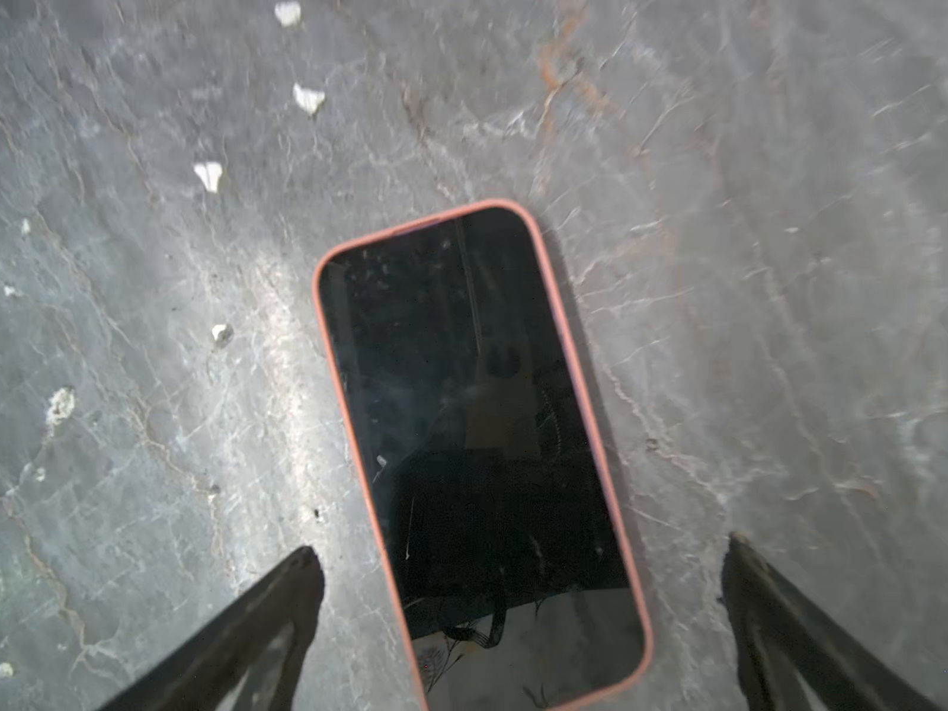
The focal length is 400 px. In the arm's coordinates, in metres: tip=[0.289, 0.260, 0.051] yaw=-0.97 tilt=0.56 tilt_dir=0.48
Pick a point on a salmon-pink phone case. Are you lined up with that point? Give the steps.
Salmon-pink phone case: pixel (510, 205)
Spot straight below the gripper: (506, 520)
Error right in the image: about 0.000 m
Error up in the image: about 0.094 m
Image right, in the arm's axes = (cos(yaw), sin(yaw)) = (cos(-0.97), sin(-0.97)) = (0.565, -0.825)
Image up, in the arm's axes = (-sin(yaw), cos(yaw)) = (0.825, 0.565)
Move = error right * image right + error up * image up = 0.000 * (0.565, -0.825) + 0.094 * (0.825, 0.565) = (0.078, 0.053) m
Goal = tip + move = (0.289, 0.260) + (0.078, 0.053) = (0.367, 0.313) m
Length of the move = sqrt(0.078^2 + 0.053^2) = 0.094 m
Lined up (within 0.02 m)? 0.094 >= 0.02, so no
